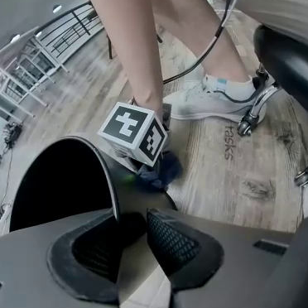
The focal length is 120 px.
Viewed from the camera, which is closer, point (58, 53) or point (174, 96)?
point (174, 96)

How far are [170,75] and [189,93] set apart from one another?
0.805 ft

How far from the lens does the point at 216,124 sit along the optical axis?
0.35m

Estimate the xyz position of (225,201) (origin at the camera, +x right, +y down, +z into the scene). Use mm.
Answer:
(169, 111, 273)

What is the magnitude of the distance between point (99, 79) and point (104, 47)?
926mm

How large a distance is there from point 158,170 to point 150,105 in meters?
0.15

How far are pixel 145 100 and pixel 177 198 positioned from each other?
0.795 feet

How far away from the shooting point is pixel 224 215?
0.855ft

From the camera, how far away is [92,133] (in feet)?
1.72

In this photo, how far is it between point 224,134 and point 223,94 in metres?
0.11

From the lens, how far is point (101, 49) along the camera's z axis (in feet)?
3.96

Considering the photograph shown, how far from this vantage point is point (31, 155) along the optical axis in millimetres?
701

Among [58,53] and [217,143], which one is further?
[58,53]

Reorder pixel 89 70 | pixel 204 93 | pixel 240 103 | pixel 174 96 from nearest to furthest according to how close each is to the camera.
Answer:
1. pixel 240 103
2. pixel 204 93
3. pixel 174 96
4. pixel 89 70

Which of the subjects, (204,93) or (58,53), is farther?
(58,53)

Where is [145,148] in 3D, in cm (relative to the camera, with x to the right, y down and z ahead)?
(-1.1, -0.9, 17.7)

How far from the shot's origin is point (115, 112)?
0.18 m

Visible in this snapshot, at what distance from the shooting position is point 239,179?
0.922 ft

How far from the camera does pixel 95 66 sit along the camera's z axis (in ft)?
3.09

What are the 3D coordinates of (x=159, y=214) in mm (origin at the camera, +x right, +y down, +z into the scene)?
(5, 49, 96)

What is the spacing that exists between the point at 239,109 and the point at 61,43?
11.703 feet

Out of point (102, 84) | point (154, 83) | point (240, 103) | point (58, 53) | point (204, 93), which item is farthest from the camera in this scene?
point (58, 53)

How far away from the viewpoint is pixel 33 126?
96.2 cm
